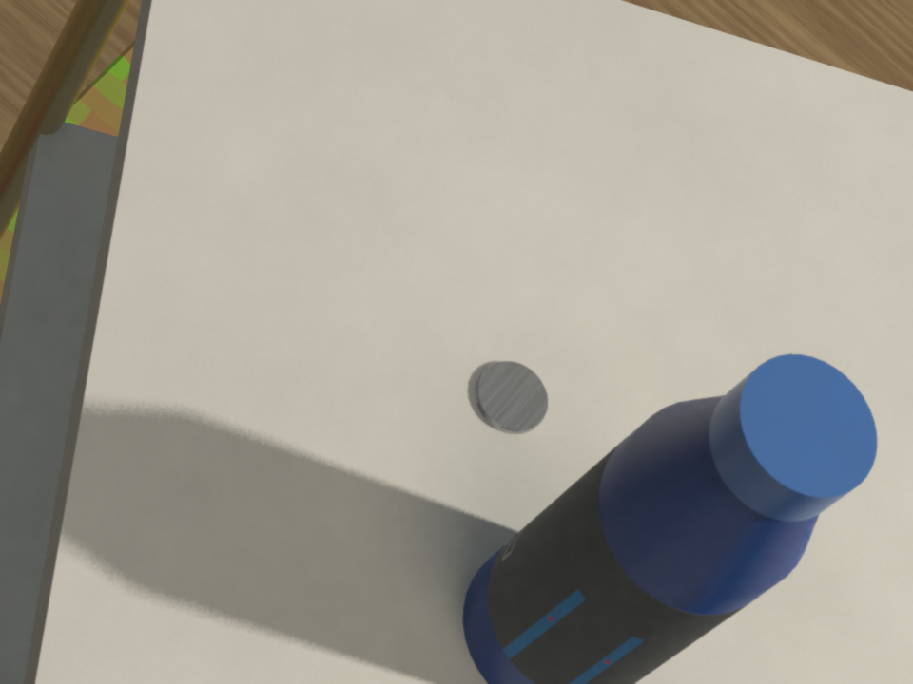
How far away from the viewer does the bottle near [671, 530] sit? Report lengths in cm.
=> Around 54.0 cm.
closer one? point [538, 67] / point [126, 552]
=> Point [126, 552].
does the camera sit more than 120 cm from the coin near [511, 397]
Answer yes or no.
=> No.
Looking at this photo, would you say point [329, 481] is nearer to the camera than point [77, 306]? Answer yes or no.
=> Yes.
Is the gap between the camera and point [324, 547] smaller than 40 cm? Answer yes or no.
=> No.
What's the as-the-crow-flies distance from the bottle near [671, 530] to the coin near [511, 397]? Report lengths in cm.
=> Around 11.5 cm.
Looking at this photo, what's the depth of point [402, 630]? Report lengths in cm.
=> Around 61.5 cm.
